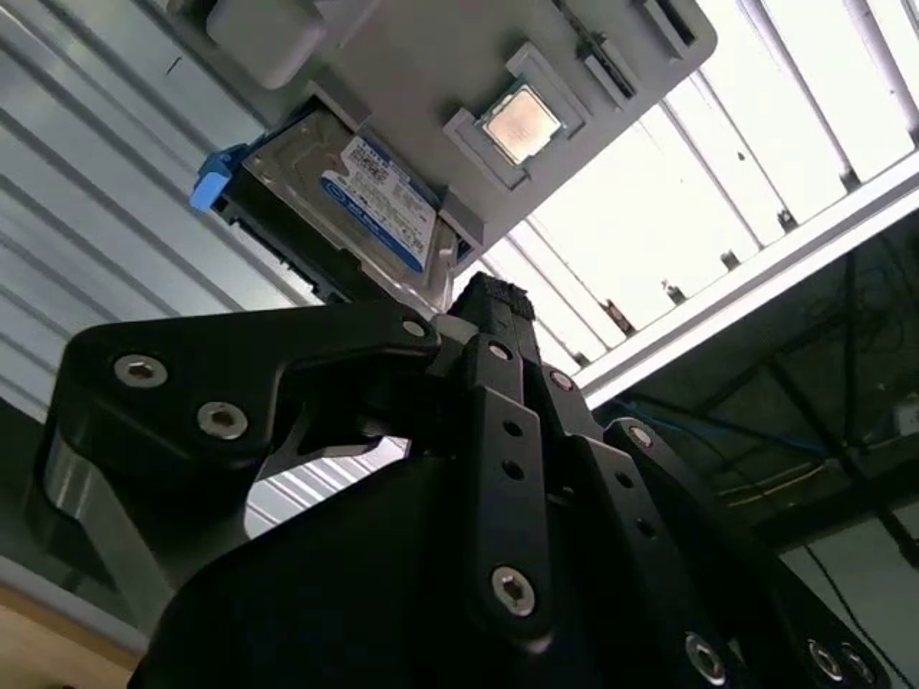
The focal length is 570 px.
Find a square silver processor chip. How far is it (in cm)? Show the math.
Position in the image: (521, 125)
Edges: (499, 101), (543, 149)
Span in the image = sqrt((543 - 499)^2 + (149 - 101)^2) = 65 px
True span: about 3.5 cm
Distance from the camera = focal length * true span / span in the image = 570 * 3.5 / 65 = 30.7 cm
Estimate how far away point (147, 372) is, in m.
0.076
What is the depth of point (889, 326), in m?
1.303
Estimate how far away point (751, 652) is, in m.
0.087
